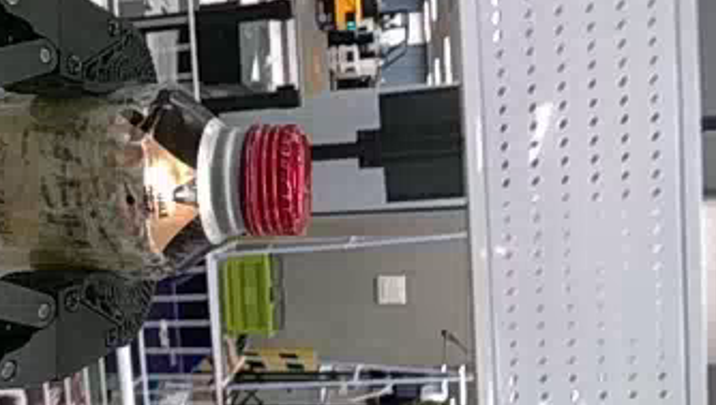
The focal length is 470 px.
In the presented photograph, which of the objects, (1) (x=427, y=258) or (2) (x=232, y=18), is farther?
(1) (x=427, y=258)

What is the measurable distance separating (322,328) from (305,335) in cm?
8.8

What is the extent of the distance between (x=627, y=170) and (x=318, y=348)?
1.910m

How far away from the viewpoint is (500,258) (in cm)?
41.9

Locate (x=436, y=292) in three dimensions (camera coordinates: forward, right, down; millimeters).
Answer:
(2055, 332, 387)

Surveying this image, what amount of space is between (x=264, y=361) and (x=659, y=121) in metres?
1.996

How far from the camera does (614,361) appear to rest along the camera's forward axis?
0.426m

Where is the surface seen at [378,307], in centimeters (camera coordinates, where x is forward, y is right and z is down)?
(209.3, 8.5, 46.4)

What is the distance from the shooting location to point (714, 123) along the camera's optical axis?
1.237 metres

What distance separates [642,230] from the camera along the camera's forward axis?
41.5cm

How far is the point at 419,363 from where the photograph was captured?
2.094 m

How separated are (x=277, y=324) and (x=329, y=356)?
0.395 m

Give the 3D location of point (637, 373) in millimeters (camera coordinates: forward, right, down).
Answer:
(427, 241, 148)

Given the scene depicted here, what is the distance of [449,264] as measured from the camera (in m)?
2.037

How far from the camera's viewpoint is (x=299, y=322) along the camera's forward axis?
214.2cm

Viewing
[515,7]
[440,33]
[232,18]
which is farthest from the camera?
[440,33]

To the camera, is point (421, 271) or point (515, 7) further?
point (421, 271)

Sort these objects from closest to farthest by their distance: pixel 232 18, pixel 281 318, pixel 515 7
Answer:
pixel 515 7 → pixel 232 18 → pixel 281 318

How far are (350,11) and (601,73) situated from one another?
764.9 centimetres

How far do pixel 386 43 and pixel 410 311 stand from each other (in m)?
7.402

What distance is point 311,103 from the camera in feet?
7.132

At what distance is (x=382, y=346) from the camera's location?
82.90 inches

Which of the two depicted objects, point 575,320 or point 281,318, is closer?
point 575,320
